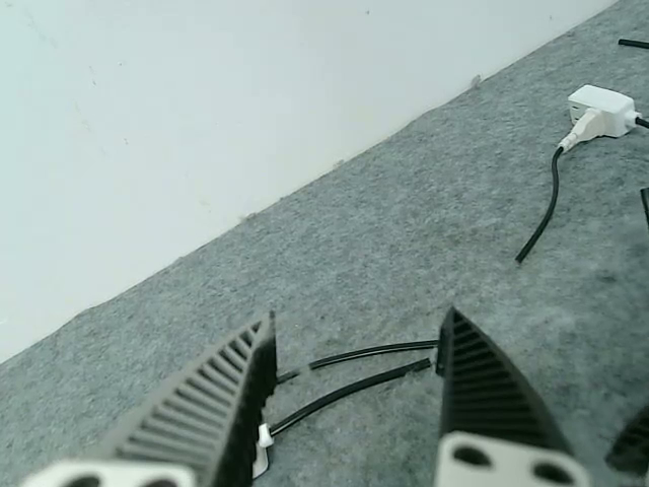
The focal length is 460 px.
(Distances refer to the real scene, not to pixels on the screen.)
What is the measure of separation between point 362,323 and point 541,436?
23.4cm

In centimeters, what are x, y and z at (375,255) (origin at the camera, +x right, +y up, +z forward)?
(4.2, -0.9, 36.1)

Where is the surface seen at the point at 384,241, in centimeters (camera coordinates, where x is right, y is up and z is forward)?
(5.1, 0.1, 37.1)

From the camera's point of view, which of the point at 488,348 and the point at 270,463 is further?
the point at 270,463

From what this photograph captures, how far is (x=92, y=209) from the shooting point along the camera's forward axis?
0.428 metres

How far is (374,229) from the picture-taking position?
15.29 inches

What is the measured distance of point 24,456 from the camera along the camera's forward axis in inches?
12.87

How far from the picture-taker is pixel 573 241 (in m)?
0.297

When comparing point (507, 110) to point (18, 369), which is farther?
point (507, 110)

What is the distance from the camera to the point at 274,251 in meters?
0.421

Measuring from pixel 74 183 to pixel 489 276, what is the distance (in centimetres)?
35.9

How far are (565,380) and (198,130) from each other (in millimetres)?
362

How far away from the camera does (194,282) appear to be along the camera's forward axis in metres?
0.430

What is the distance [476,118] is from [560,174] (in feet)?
0.470

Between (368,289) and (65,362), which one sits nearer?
(368,289)

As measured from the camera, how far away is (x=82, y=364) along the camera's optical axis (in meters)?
0.389

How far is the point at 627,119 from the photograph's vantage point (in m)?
0.346

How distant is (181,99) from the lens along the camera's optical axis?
1.377 feet

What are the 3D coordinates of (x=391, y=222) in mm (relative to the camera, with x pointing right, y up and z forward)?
(59, 18, 387)

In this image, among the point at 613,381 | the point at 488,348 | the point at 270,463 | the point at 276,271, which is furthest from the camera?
the point at 276,271

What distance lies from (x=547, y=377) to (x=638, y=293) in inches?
2.90

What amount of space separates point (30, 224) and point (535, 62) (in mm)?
550

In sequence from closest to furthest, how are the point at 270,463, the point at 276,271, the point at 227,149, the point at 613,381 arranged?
the point at 613,381
the point at 270,463
the point at 276,271
the point at 227,149
